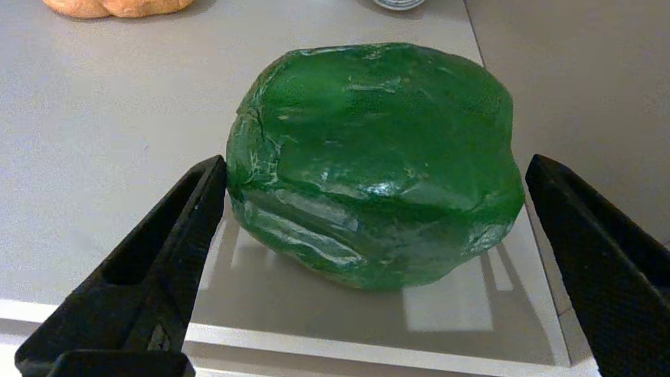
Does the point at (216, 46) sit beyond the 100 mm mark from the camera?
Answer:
Yes.
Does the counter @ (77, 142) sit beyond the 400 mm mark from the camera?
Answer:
No.
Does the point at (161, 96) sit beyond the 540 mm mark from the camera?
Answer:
No.
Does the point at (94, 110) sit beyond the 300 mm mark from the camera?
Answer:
No.
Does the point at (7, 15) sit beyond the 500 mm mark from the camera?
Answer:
No.
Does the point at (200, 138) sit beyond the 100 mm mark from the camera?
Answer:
Yes.
